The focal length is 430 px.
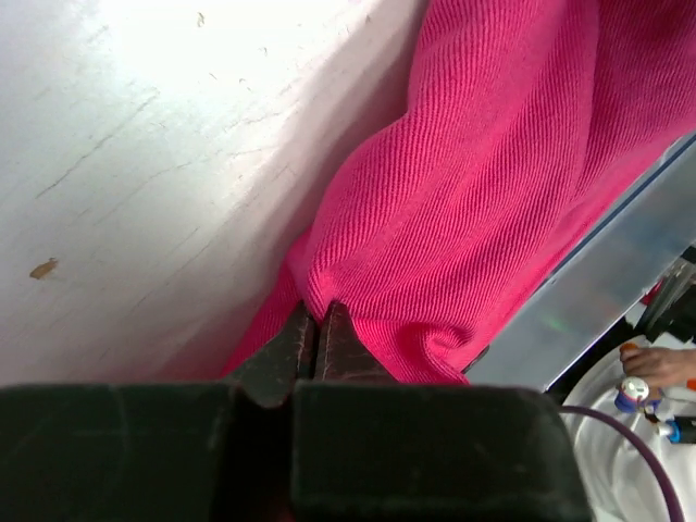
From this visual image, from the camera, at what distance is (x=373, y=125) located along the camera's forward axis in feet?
0.464

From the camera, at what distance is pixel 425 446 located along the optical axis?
3.2cm

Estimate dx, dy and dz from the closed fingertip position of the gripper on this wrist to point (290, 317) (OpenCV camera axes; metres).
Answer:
(-0.009, -0.002, -0.025)

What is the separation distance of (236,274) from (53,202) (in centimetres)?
6.0

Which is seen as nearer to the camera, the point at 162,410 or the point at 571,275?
the point at 162,410

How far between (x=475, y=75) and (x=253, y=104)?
0.202 feet

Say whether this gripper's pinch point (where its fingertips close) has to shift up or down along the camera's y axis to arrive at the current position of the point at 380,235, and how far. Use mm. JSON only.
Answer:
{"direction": "up", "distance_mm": 26}

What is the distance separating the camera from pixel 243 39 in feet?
0.333

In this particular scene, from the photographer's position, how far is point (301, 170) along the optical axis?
13.5cm

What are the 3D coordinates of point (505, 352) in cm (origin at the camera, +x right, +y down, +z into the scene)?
(16.3, 8.6, 41.9)

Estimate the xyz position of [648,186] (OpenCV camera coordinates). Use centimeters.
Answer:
(26.9, -6.8, 36.7)

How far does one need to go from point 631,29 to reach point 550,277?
23.8cm

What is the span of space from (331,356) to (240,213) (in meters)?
0.059

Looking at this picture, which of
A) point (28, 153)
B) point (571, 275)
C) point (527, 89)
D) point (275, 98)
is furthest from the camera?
point (571, 275)

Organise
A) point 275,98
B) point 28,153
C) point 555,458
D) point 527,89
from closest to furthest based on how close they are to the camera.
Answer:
point 555,458 < point 28,153 < point 275,98 < point 527,89

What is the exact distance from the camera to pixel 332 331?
0.112 meters

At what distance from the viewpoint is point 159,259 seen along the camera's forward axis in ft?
0.408

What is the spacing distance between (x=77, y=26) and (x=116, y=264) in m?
0.059

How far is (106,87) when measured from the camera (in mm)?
91

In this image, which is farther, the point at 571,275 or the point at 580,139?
the point at 571,275

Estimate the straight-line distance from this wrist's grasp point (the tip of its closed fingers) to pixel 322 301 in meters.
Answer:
0.020

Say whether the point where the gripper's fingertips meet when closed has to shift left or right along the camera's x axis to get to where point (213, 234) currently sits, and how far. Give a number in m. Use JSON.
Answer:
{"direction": "left", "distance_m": 0.033}

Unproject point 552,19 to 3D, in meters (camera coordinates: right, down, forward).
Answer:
(0.067, -0.077, 0.133)

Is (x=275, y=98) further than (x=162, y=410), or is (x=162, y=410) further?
(x=275, y=98)

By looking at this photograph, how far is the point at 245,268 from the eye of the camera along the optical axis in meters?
0.146

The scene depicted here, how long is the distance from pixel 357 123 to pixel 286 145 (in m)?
0.026

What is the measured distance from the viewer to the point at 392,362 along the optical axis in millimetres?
164
